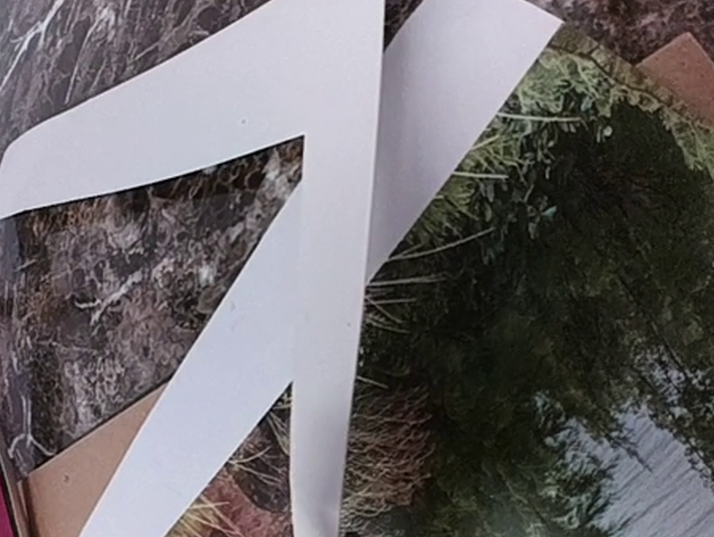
(1) Let me know the depth of the point at (402, 189).
Solution: About 13 centimeters from the camera.
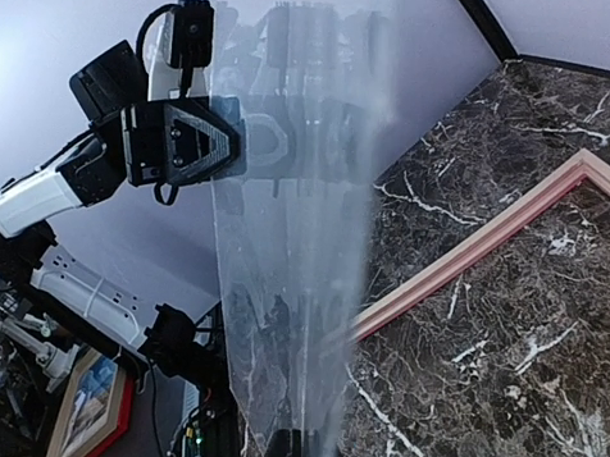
(2) Let me know the depth of the point at (447, 304).
Solution: About 46 centimeters from the camera.
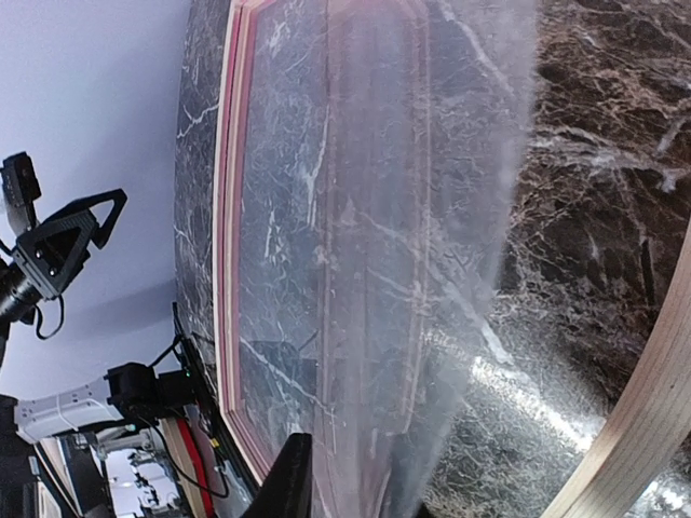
(3) Let me know the depth of the point at (342, 117).
Solution: About 17 centimeters from the camera.
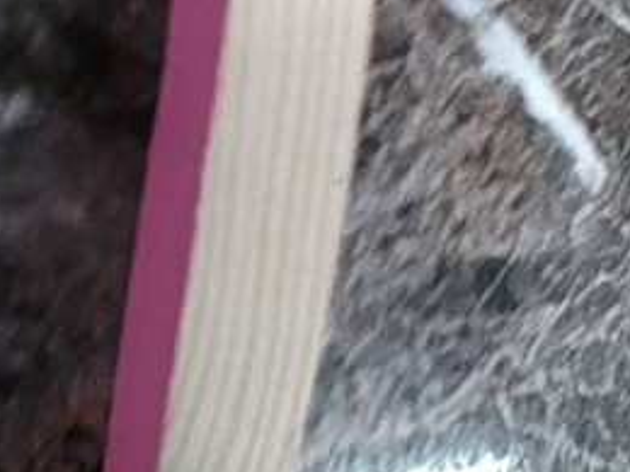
(4) Let me know the depth of the point at (442, 151).
Solution: About 11 centimeters from the camera.
